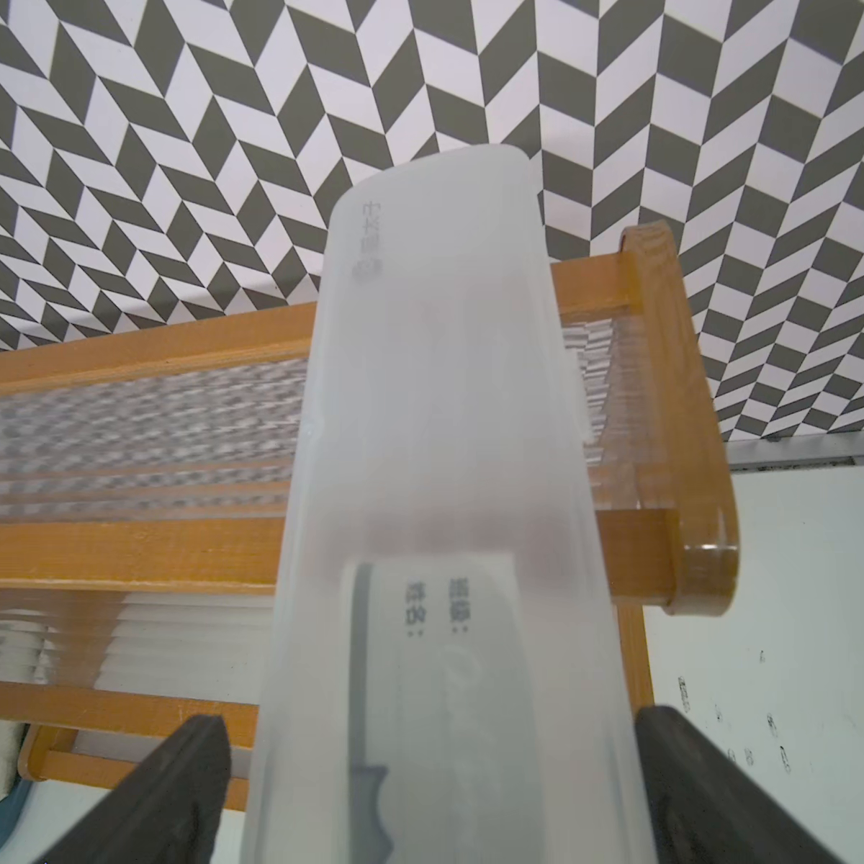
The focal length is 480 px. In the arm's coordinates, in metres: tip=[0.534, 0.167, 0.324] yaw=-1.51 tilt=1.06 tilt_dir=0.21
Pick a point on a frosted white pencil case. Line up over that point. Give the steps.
Frosted white pencil case: at (425, 418)
Spot straight below the gripper: (511, 771)
Error right in the picture ≈ 0.007 m, ignoring height (the point only appears left of the landing spot because of the viewpoint)
Error up in the picture ≈ 0.062 m
Picture right, in the arm's axes = (cos(yaw), sin(yaw)) = (cos(-1.51), sin(-1.51)) = (0.061, -0.998)
Picture up, in the arm's axes = (-sin(yaw), cos(yaw)) = (0.998, 0.061)
Move = error right × picture right + error up × picture up = 0.007 × (0.061, -0.998) + 0.062 × (0.998, 0.061) = (0.062, -0.003) m
Goal = tip + move = (0.534, 0.167) + (0.062, -0.003) = (0.596, 0.164) m
Distance to move = √(0.062² + (-0.003)²) = 0.062 m
Lined up before moving (within 0.02 m)? 0.062 ≥ 0.02, so no
